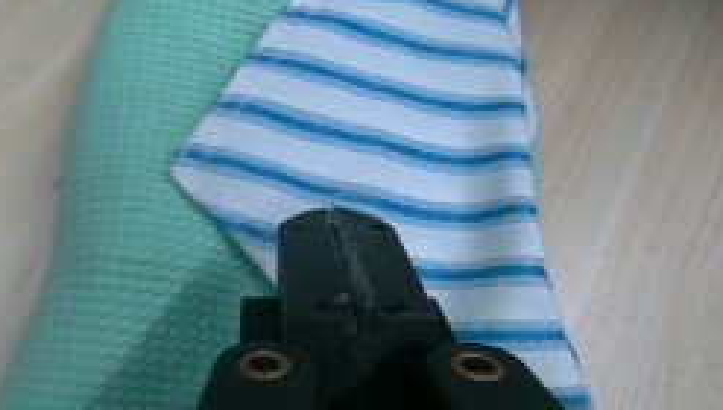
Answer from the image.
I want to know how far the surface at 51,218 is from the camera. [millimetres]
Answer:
151
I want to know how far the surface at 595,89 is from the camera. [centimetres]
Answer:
21.1
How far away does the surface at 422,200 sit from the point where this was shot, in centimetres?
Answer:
15.9
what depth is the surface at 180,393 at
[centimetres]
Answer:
10.3
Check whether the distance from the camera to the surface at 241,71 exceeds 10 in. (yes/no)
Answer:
No
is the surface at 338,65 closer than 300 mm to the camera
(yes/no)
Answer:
Yes
